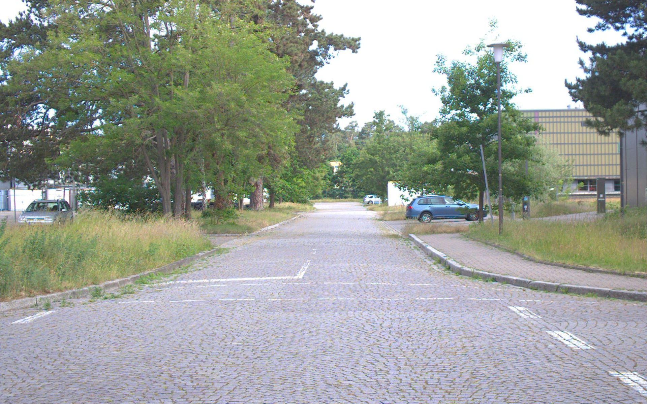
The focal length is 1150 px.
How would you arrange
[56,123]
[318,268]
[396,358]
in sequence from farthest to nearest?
[56,123] > [318,268] > [396,358]

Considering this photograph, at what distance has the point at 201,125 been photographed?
4535 centimetres

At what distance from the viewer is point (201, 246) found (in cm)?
3016

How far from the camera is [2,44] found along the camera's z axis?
55139 millimetres

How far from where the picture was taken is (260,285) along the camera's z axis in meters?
18.8

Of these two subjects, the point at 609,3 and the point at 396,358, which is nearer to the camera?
the point at 396,358

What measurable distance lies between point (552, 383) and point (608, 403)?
100 centimetres

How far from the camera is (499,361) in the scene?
33.5 ft

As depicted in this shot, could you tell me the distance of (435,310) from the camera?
14697 millimetres

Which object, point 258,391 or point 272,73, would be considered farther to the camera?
point 272,73

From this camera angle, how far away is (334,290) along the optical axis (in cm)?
1781

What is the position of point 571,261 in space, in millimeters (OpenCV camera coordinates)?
(4807, 1210, 22237)

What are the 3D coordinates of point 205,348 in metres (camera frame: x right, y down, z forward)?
(-1.12, 1.44, 11.12)

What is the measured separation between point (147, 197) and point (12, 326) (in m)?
35.3

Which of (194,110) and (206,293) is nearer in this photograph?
(206,293)

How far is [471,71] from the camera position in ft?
143

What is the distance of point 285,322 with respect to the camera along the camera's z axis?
13355mm

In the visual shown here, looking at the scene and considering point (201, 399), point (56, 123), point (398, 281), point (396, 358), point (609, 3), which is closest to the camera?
point (201, 399)

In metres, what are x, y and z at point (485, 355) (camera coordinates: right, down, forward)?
(1.49, 1.42, 10.47)

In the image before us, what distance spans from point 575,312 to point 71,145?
41466mm

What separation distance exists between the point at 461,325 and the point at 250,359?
11.4 ft

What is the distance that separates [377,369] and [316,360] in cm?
80

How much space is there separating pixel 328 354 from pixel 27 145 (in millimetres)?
45151
